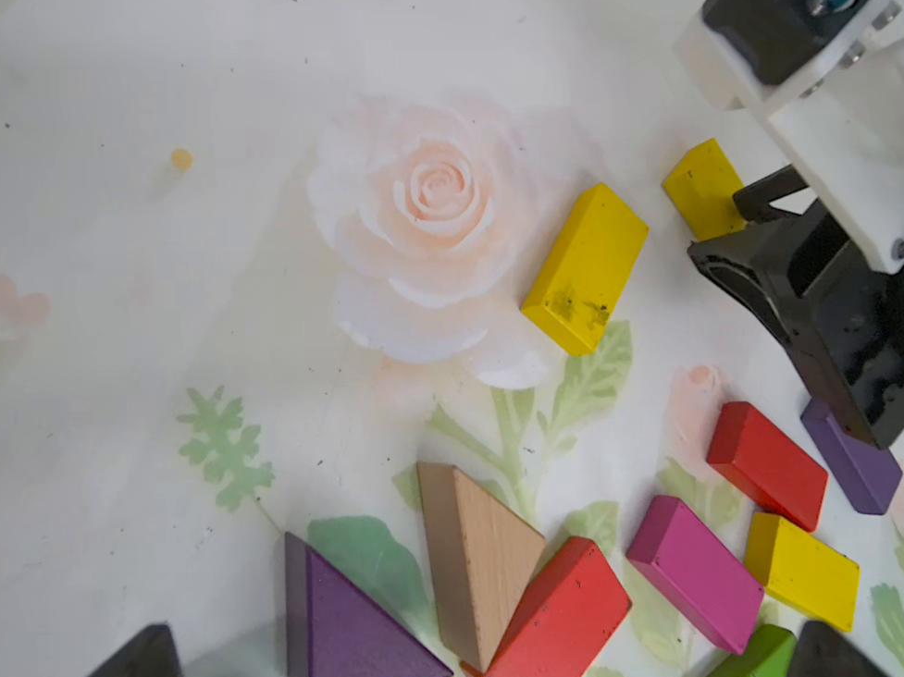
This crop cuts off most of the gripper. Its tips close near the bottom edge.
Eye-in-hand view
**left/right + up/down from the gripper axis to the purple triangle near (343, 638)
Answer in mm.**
It's 40 mm to the left and 60 mm down in the gripper's frame.

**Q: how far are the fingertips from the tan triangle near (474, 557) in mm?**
Close to 95 mm.

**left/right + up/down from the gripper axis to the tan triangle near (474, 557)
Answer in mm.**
In the gripper's frame, pointing the fingers straight at the tan triangle near (474, 557) calls for a shift of 6 mm to the left and 59 mm down.

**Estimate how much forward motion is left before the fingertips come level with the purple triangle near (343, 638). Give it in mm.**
I'd say 49 mm.

